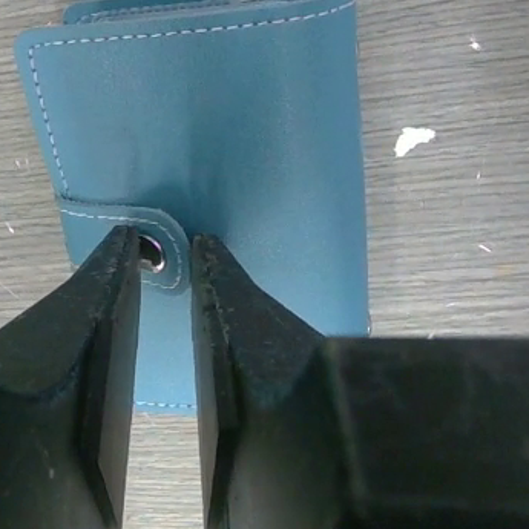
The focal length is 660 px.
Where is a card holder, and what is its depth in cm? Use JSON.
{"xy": [193, 82], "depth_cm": 13.6}
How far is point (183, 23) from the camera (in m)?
0.133
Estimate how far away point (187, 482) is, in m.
0.231
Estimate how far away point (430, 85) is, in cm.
16.1
